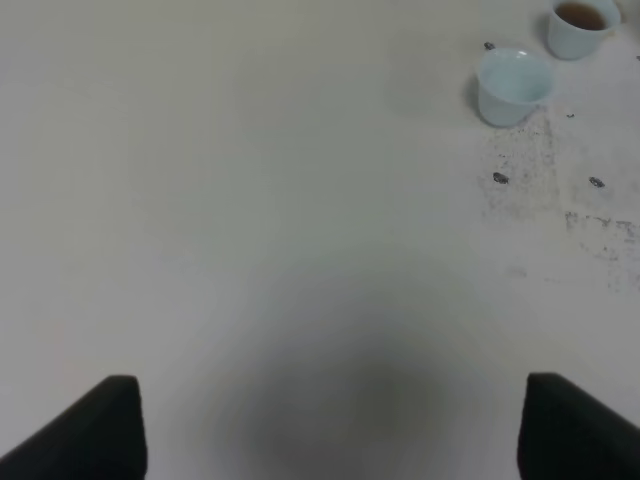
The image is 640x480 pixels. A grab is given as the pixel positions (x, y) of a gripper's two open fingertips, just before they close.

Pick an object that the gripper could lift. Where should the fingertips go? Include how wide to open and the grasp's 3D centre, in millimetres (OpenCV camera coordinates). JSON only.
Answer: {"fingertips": [[456, 83], [556, 119]], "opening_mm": 79, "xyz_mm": [137, -109, 465]}

